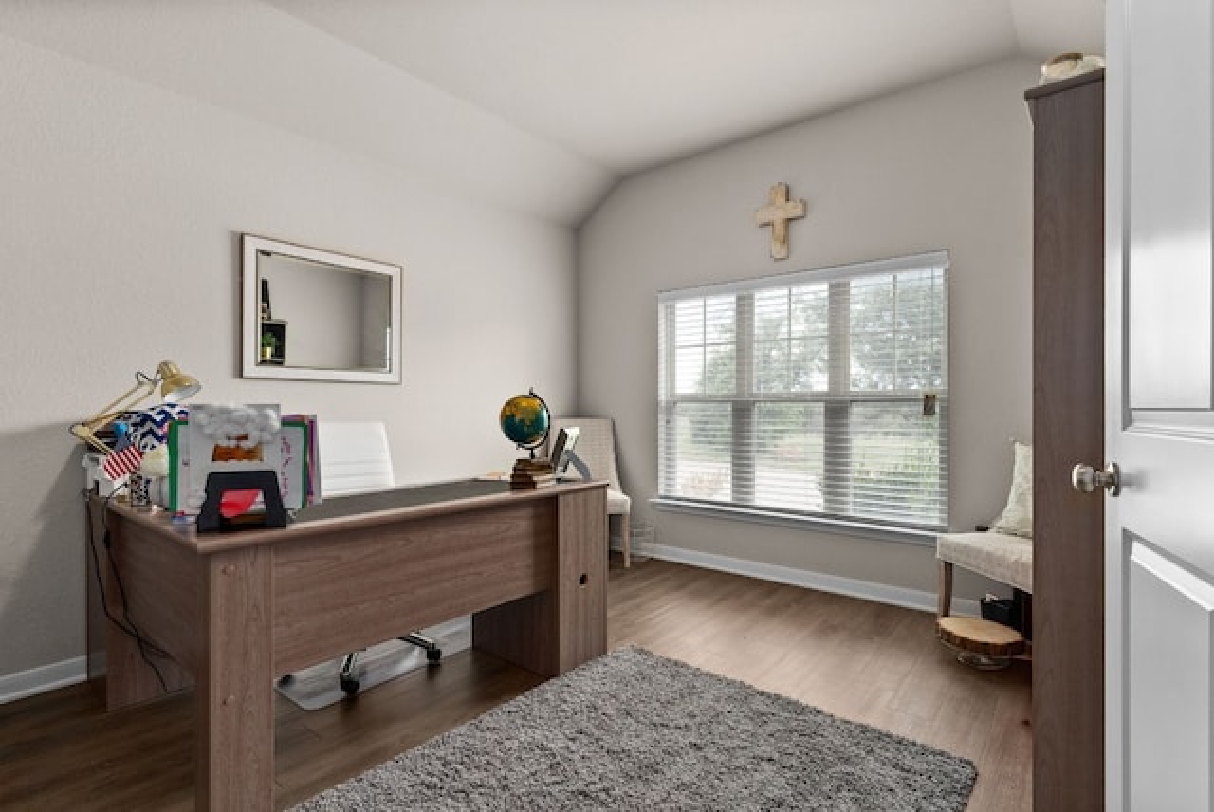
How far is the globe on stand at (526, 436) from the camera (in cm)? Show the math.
Endpoints: (521, 393), (536, 487)
Physical size ≈ 37.2 cm
Apparent size = √((536 - 521)² + (487 - 393)²) = 95 px
Focal length ≈ 590 px
Distance from the camera = focal length × physical size / apparent size = 590 × 37.2 / 95 = 231.0 cm
